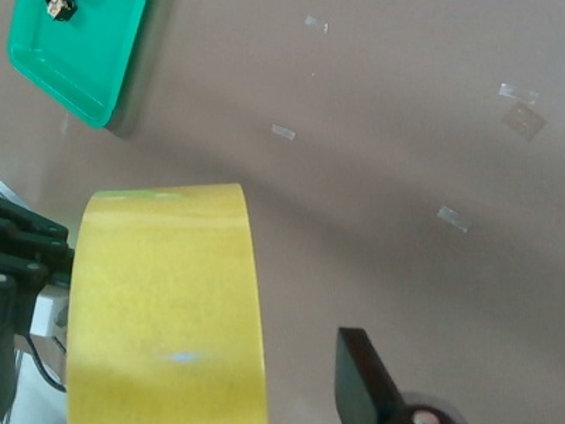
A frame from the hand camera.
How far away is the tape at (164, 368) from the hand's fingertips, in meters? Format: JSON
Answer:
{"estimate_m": 0.025}
